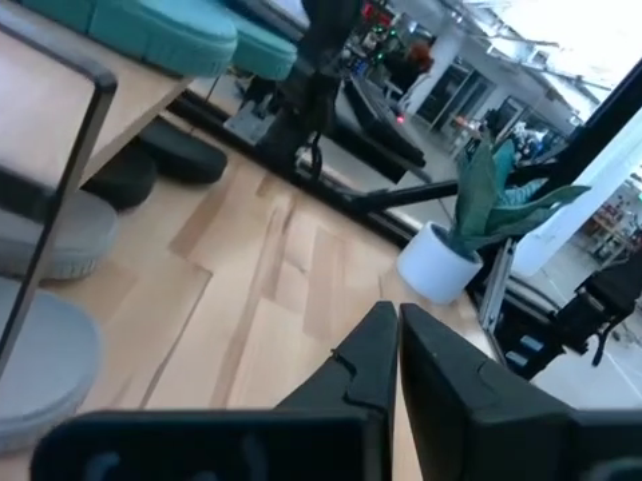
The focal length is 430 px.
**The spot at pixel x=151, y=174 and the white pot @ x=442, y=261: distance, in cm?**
34.7

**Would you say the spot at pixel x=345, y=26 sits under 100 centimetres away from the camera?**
Yes

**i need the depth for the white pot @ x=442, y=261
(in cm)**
54.0

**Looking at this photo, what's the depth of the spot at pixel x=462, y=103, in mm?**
3595

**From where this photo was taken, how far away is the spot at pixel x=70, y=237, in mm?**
277

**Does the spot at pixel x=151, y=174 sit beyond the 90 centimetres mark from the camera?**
No

